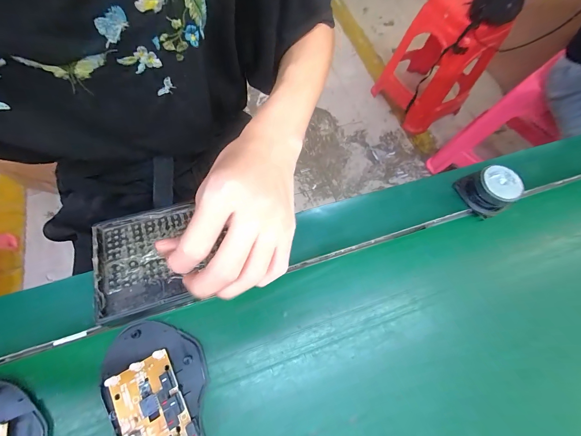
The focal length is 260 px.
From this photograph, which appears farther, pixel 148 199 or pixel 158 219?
pixel 148 199

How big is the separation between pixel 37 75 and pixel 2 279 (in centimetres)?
118.0

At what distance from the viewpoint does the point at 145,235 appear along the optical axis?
0.815 ft

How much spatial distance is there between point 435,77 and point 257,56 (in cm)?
119.8

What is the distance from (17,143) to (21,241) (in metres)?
1.003

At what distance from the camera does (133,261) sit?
0.238m

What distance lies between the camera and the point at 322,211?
277 mm

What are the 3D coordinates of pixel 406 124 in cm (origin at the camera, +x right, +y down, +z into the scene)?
(58.3, -47.0, 131.3)

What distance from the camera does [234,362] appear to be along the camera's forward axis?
0.722 feet

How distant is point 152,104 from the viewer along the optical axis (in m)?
0.269

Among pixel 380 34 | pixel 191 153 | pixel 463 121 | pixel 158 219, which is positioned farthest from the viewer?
pixel 380 34

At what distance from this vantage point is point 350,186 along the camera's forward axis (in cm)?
112.6

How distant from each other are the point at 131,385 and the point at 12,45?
24.9 centimetres

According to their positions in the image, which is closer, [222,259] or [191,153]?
[222,259]

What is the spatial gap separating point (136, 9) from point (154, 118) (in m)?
0.114

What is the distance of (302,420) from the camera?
0.208 m

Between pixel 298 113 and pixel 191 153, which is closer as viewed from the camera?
pixel 298 113

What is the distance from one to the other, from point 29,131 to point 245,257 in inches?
9.81

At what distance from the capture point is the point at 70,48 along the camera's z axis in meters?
0.187

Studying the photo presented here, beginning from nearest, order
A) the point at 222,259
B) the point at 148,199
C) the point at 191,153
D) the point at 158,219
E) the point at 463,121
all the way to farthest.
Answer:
the point at 222,259
the point at 158,219
the point at 191,153
the point at 148,199
the point at 463,121

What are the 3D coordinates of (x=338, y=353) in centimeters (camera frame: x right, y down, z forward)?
(4.2, 11.8, 22.8)

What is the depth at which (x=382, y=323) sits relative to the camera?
23.8 cm

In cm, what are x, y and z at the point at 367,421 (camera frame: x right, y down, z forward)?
(6.2, 16.3, 21.0)
